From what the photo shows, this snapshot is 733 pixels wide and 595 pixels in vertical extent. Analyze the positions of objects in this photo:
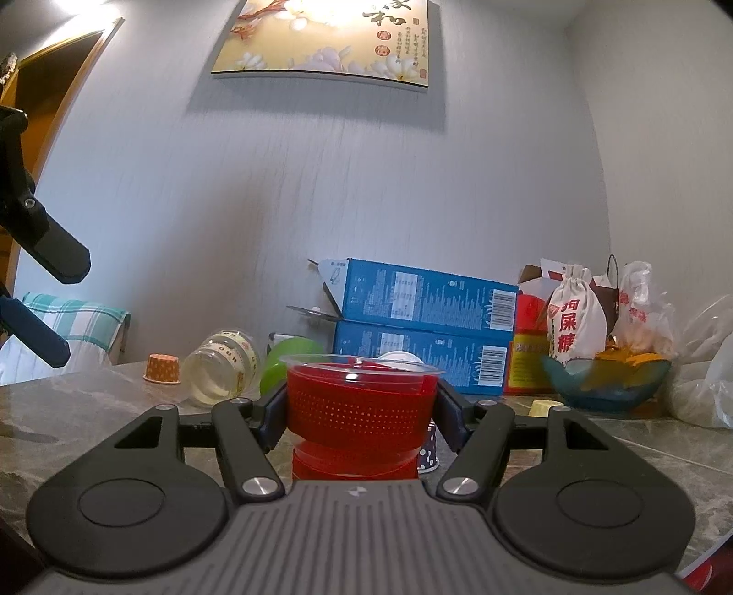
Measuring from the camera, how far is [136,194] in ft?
2.519

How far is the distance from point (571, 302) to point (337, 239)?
540 millimetres

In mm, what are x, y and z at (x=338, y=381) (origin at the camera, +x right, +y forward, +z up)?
(-8, 108, -24)

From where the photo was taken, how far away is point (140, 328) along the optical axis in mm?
744

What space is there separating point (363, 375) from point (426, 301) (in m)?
0.452

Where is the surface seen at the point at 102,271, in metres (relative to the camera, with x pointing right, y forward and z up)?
(-0.724, 0.743, 0.096)

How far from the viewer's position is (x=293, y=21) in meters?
0.819

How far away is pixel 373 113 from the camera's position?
843mm

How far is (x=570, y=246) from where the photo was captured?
869mm

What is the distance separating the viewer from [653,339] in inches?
14.60

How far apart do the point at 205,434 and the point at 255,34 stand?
3.968 feet

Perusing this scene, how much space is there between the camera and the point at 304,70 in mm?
810

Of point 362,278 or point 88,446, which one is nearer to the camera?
point 88,446

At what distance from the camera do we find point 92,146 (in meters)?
0.762

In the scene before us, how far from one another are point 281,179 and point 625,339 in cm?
82.0

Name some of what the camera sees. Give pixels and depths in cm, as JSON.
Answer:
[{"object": "red plastic cup", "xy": [360, 407], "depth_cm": 10.5}]

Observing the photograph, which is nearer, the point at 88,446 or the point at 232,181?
the point at 88,446

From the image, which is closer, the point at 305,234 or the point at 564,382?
the point at 564,382
